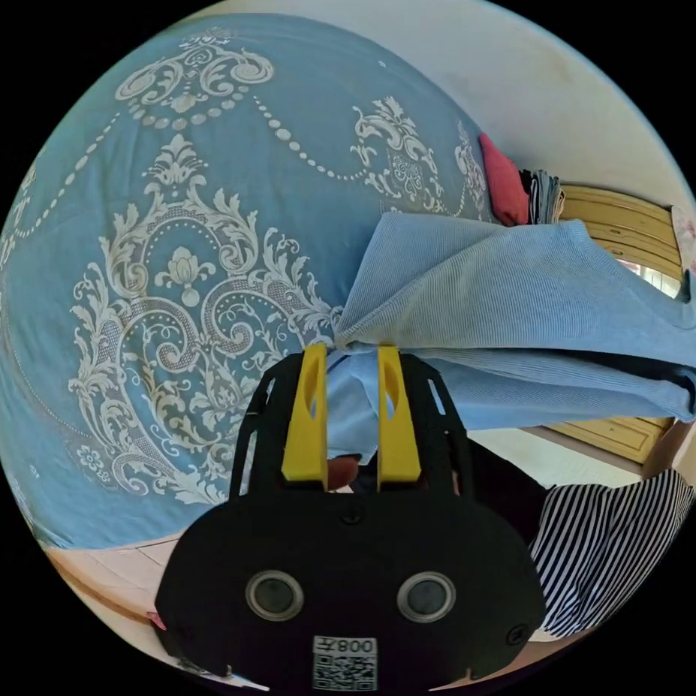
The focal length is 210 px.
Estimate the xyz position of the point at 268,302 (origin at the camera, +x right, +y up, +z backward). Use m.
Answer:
(-0.090, 0.051, -0.226)

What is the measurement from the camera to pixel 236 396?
226mm

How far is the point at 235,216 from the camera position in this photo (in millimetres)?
180

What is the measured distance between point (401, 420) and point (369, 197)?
301 millimetres

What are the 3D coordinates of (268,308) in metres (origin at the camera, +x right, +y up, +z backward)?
(-0.091, 0.045, -0.228)

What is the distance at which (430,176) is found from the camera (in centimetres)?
30.2

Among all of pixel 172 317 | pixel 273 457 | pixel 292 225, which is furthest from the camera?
pixel 292 225

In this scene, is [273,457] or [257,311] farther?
[257,311]

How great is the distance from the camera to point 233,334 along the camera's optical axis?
0.211 m

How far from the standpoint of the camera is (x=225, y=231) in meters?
0.179

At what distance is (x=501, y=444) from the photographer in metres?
1.714

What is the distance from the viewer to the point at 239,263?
0.648 feet

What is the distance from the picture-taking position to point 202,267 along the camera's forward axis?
0.576 ft

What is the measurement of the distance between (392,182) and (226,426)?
41.9 centimetres

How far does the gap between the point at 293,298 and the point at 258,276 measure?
4.8 centimetres

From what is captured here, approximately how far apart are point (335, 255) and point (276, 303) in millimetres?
97

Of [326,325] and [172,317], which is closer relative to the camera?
[172,317]

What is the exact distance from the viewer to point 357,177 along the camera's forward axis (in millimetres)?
237

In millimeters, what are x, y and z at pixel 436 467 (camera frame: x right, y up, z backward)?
(30, -40, -60)

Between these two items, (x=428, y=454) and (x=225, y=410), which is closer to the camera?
(x=428, y=454)

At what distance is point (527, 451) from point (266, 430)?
8.315ft

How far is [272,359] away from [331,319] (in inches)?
3.57

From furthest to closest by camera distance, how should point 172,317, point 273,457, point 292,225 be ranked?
point 292,225 > point 172,317 > point 273,457
